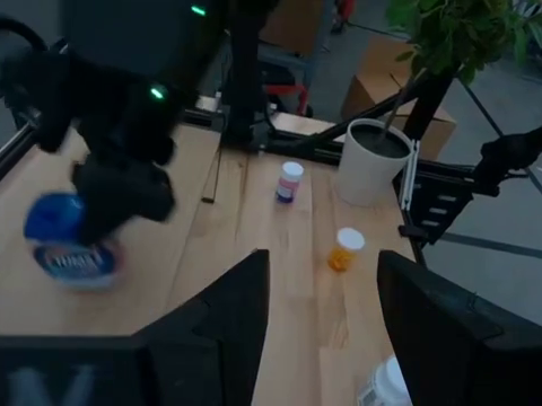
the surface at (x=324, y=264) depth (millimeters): 619
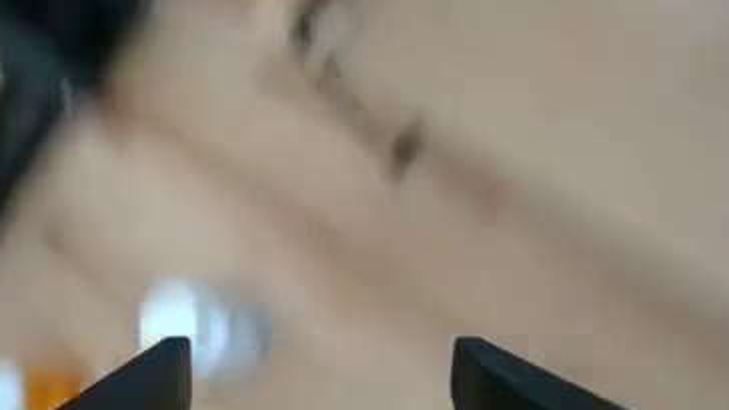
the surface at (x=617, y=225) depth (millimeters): 383
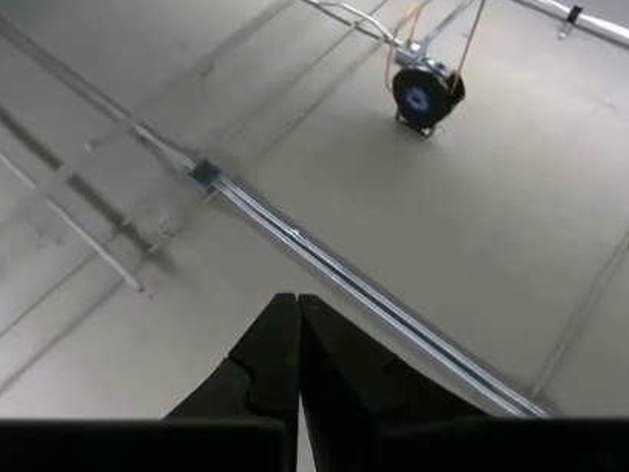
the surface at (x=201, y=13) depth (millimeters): 465
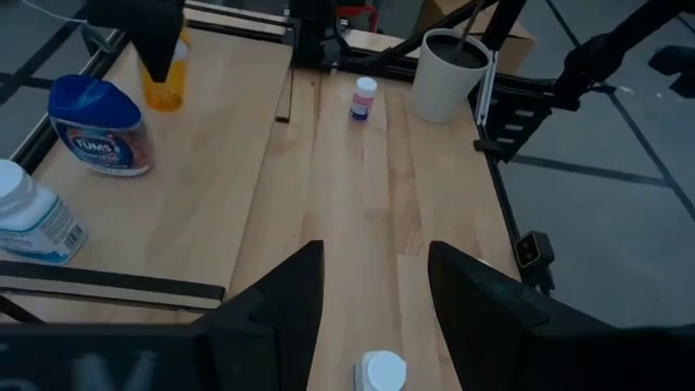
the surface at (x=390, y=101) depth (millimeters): 743
